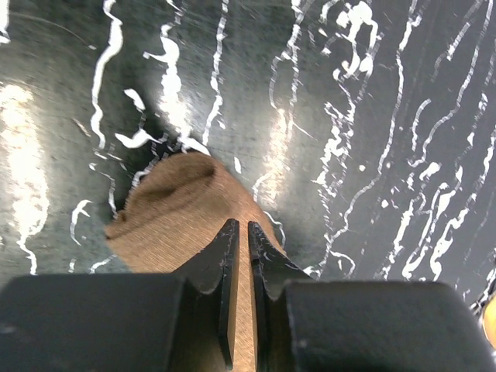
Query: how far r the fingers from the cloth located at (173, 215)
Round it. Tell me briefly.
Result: Around 4 cm to the cloth located at (173, 215).
